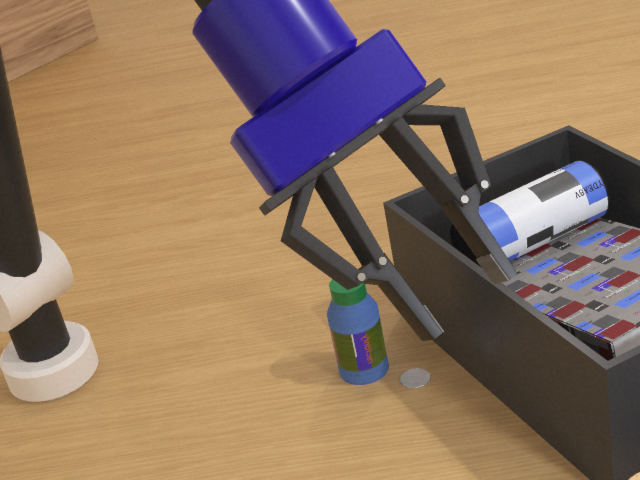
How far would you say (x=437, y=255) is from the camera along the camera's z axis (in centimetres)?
91.0

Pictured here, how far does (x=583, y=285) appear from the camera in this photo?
874mm

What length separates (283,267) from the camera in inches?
44.93

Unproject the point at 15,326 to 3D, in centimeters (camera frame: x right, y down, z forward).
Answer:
(-26.7, 7.6, 97.8)

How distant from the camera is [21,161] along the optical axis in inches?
35.84

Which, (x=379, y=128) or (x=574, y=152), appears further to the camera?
(x=574, y=152)

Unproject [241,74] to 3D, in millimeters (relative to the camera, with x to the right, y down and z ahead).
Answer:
(-42, -90, 603)

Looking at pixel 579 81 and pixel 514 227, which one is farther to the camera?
pixel 579 81

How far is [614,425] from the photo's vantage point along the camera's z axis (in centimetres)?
75.9

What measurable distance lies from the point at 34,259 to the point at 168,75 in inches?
29.20

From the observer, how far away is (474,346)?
0.91 m

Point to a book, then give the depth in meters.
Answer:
[587,284], 0.873 meters

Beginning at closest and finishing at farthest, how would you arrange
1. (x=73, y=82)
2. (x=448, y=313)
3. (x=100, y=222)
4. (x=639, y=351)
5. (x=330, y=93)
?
(x=330, y=93) → (x=639, y=351) → (x=448, y=313) → (x=100, y=222) → (x=73, y=82)

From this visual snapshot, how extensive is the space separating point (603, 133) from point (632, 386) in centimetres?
56.7

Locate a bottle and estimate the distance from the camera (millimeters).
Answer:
[357, 335], 929 millimeters

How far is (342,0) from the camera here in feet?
5.92

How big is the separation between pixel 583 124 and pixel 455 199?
0.71 meters

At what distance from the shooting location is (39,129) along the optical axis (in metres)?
1.57

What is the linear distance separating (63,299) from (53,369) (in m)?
0.18
